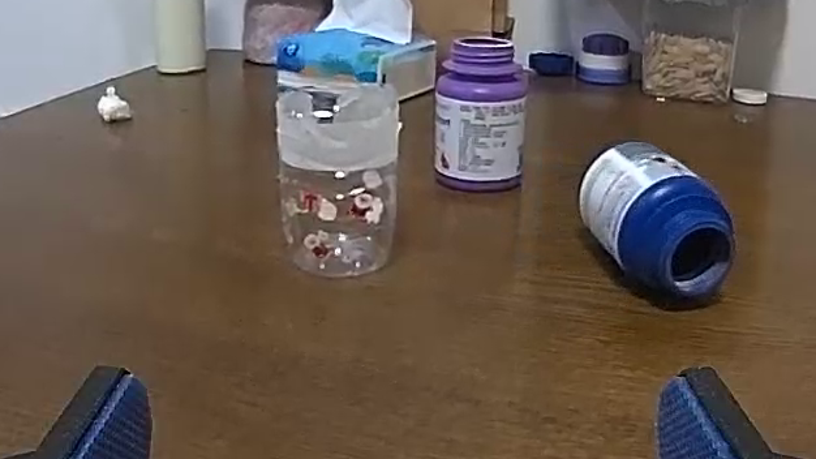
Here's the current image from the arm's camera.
Q: From the camera's view, which way should the blue bottle @ 661,226 not be slid if it is meant to get closer to the cup sideways: right or left?
A: right
Q: If a tool must reach the blue bottle @ 661,226 from the side not facing the cup, is that right or left, from the camera's view?
A: right
